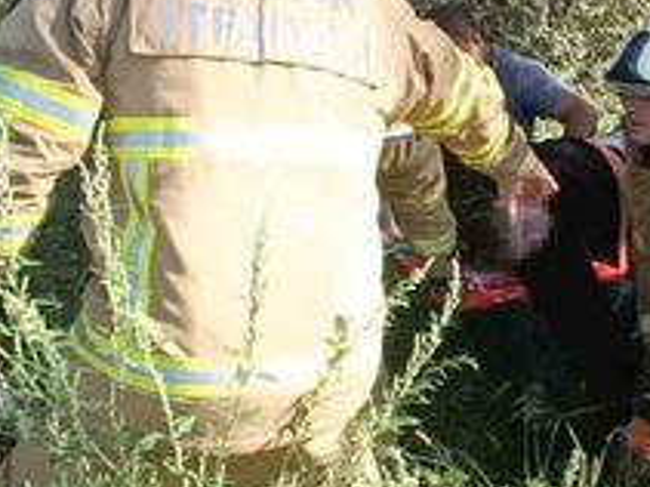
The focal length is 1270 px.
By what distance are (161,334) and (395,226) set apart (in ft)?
3.54

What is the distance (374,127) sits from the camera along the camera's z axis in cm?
204

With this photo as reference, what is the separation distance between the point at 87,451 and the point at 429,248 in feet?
3.39

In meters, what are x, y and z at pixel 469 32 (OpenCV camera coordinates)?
(0.39, -0.57, 3.41)

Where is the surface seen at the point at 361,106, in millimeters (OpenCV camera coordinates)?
(61, -217, 2013)

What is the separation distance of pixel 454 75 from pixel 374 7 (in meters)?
0.27

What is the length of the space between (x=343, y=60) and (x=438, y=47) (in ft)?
1.09

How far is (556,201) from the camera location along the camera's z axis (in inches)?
127

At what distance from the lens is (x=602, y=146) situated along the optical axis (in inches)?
129

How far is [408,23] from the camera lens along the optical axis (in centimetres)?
218

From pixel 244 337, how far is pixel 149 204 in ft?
0.77

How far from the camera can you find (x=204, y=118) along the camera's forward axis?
6.12 feet

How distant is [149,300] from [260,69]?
0.37 metres

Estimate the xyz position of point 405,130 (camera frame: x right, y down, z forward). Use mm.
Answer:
(167, -232, 2609)

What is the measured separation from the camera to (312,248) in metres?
1.92

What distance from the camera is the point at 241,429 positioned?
6.27ft

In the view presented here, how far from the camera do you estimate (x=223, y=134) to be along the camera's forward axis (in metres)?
1.87

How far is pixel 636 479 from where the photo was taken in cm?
277
